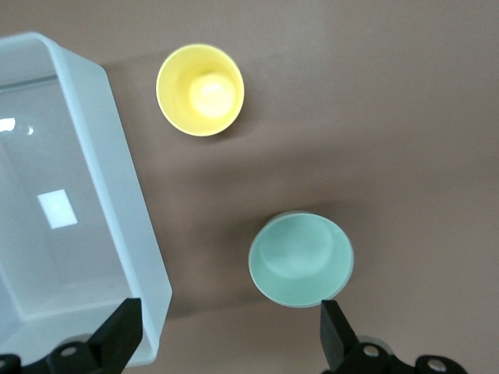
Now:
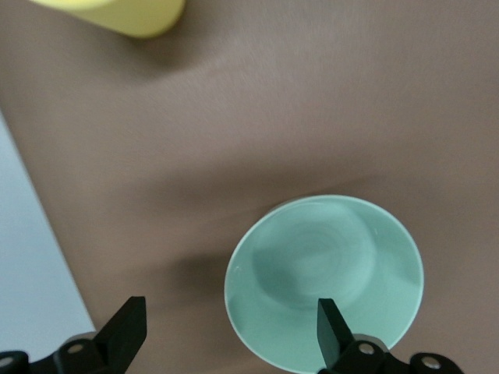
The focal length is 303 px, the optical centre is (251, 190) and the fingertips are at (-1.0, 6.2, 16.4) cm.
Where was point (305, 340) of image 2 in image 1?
[290, 289]
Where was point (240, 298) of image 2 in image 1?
[256, 264]
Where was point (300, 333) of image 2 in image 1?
[287, 286]
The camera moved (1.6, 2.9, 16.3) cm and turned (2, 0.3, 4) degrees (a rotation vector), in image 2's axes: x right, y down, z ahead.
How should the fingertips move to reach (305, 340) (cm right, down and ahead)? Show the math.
Match in image 1: (290, 289)
Lens distortion: small
Corrected for the turn = (290, 289) rotated by (-2, -0.3, -4) degrees = (296, 298)
Parallax in y = 298 - 340 = -42 px
Pixels from centre = 298 - 190 = 108 px
Depth = (focal length · move down - pixels from centre · move ahead) / parallax = (303 · 2.9 - 108 · 16.3) / (-42) = (878.7 - 1760.4) / (-42) = -881.7 / (-42) = 21.0 cm
Right of the camera = (x - centre x) · depth / focal length = (305 - 251) · 21.0 / 303 = 3.7 cm
Down from the camera = (y - centre y) · depth / focal length = (340 - 190) · 21.0 / 303 = 10.4 cm
Offset = (right, down, depth) - fingertips = (3.7, 10.4, 21.0) - (-1.0, 6.2, 16.4) = (4.7, 4.2, 4.6) cm
Between the fingers? no
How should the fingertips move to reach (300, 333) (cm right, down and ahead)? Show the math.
Match in image 1: (287, 286)
Lens distortion: small
Corrected for the turn = (287, 286) rotated by (-2, -0.3, -4) degrees = (293, 295)
Parallax in y = 295 - 333 = -38 px
Pixels from centre = 295 - 190 = 105 px
Depth = (focal length · move down - pixels from centre · move ahead) / parallax = (303 · 2.9 - 105 · 16.3) / (-38) = (878.7 - 1711.5) / (-38) = -832.8 / (-38) = 21.9 cm
Right of the camera = (x - centre x) · depth / focal length = (300 - 251) · 21.9 / 303 = 3.5 cm
Down from the camera = (y - centre y) · depth / focal length = (333 - 190) · 21.9 / 303 = 10.3 cm
Offset = (right, down, depth) - fingertips = (3.5, 10.3, 21.9) - (-1.0, 6.2, 16.4) = (4.5, 4.1, 5.5) cm
Between the fingers? no
